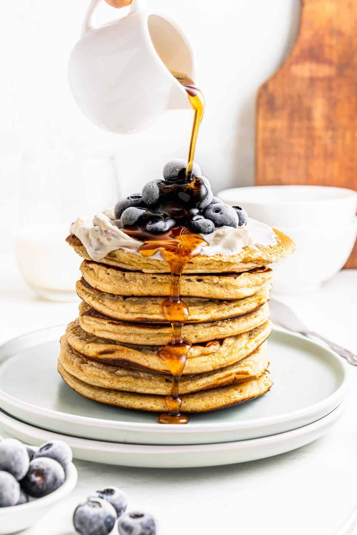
The overall length of the pancake at (196, 262) works out to 4 inches.
The maple syrup at (175, 249) is at a depth of 18 inches.
The whipped cream dollop at (216, 240) has a depth from the camera of 19 inches.
Along its longest axis, the whipped cream dollop at (216, 240) measures 4 inches.
